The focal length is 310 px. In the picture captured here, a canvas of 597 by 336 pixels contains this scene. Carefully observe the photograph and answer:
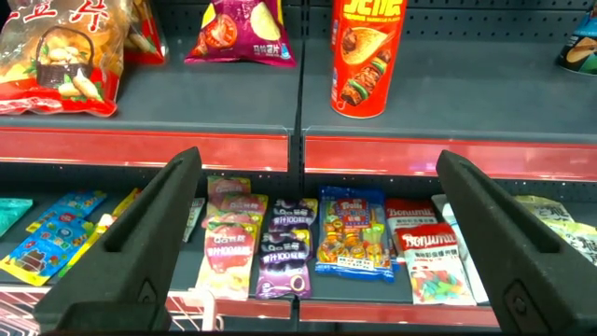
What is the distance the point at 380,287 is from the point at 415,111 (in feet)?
1.34

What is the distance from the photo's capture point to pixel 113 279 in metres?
0.07

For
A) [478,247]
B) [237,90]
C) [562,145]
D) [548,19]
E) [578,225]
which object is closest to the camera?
[478,247]

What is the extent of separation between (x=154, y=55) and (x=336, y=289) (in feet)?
1.76

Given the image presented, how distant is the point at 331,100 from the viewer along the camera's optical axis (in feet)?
1.19

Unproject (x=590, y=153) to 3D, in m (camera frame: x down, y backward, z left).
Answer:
(-0.022, -0.309, -0.301)

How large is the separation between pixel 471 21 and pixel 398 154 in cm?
36.9

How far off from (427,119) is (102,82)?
0.38 m

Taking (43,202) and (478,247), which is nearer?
(478,247)

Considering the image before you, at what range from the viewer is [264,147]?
1.056ft

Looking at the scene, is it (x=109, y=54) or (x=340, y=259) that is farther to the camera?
(x=340, y=259)

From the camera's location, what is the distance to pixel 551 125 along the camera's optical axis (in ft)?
1.06

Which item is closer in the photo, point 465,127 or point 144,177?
point 465,127

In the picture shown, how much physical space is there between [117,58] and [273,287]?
18.70 inches

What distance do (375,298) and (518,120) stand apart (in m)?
0.42

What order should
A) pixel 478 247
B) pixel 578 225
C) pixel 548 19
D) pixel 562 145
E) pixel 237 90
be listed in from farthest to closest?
1. pixel 578 225
2. pixel 548 19
3. pixel 237 90
4. pixel 562 145
5. pixel 478 247

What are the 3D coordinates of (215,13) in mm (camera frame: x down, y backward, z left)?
(-229, -426, 117)

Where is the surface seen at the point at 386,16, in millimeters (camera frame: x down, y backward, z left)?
(-146, -276, -82)

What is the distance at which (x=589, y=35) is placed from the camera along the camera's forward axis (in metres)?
0.42

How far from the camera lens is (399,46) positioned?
0.51m

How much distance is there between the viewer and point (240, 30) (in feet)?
1.40

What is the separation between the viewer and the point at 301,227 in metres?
0.71

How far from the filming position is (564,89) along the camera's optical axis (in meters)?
0.39
